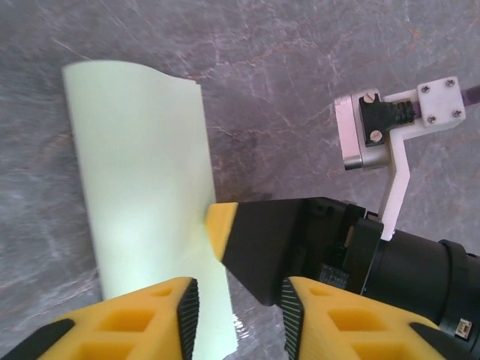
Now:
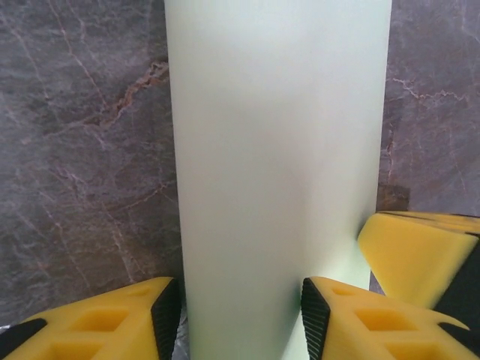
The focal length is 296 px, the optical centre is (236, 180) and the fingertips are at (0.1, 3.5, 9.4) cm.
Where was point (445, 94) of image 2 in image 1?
[251, 131]
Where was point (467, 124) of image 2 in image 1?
[273, 146]
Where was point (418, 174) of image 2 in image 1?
[243, 179]
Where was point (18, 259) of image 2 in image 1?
out of view
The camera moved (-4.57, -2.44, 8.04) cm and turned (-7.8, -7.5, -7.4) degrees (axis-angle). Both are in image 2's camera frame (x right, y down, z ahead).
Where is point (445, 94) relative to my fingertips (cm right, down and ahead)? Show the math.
Match in image 1: (251, 131)
Lens distortion: small
Without the rotation = (251, 131) rotated by (7.8, 7.5, 7.4) degrees = (301, 92)
Parallax in x = 301 - 445 = -144 px
Pixels from centre = 301 - 236 = 65 px
Depth = (focal length × move right - pixels from centre × move ahead) / parallax = (296 × (-4.57) - 65 × 8.04) / (-144) = (-1352.72 - 522.6) / (-144) = -1875.32 / (-144) = 13.0 cm
Right of the camera ≈ 9.3 cm
Down from the camera ≈ -3.9 cm
From the fingertips = (right, down, depth) - fingertips = (9.3, -3.9, 13.0) - (0.1, 3.5, 9.4) = (9.2, -7.4, 3.6) cm
Between the fingers? no
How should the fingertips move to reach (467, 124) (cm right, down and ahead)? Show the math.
Match in image 1: (273, 146)
Lens distortion: small
Without the rotation = (273, 146) rotated by (7.8, 7.5, 7.4) degrees = (322, 111)
Parallax in x = 322 - 467 = -145 px
Pixels from centre = 322 - 236 = 86 px
Depth = (focal length × move right - pixels from centre × move ahead) / parallax = (296 × (-4.57) - 86 × 8.04) / (-145) = (-1352.72 - 691.44) / (-145) = -2044.16 / (-145) = 14.1 cm
Right of the camera ≈ 11.2 cm
Down from the camera ≈ -2.7 cm
From the fingertips = (right, down, depth) - fingertips = (11.2, -2.7, 14.1) - (0.1, 3.5, 9.4) = (11.1, -6.2, 4.7) cm
Between the fingers? no
